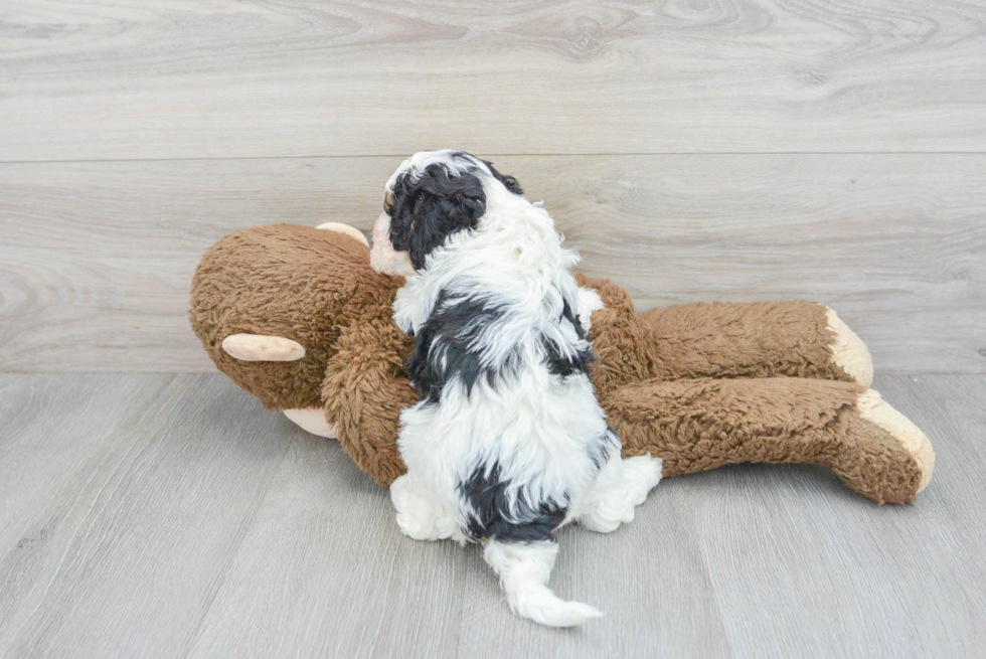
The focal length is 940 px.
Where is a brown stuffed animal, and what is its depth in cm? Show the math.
Pixel: (638, 375)
Opposite edges: (190, 310), (920, 431)
Apparent span = sqrt((920 - 190)^2 + (431 - 310)^2) = 740 px
Real span: about 48.0 cm
Depth = focal length * real span / apparent span = 940 * 48.0 / 740 = 61.0 cm
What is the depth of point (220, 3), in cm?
64.1
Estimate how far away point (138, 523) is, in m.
0.60
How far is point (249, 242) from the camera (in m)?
0.62
